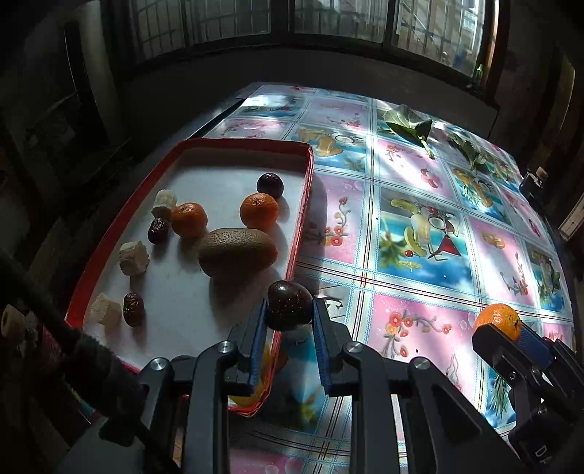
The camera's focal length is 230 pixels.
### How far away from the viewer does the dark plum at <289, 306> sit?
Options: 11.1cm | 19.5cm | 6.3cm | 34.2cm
11.1cm

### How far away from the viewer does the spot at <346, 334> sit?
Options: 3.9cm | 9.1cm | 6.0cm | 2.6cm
9.1cm

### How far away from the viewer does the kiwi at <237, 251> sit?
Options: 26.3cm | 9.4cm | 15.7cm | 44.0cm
15.7cm

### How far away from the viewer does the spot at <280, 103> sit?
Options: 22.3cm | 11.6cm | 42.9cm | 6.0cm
42.9cm

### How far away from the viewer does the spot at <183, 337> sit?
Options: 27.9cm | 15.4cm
15.4cm

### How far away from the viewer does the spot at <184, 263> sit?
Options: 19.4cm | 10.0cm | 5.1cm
19.4cm

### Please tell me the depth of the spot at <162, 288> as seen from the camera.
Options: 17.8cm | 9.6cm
17.8cm

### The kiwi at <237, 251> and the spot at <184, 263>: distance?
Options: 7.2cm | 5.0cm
7.2cm

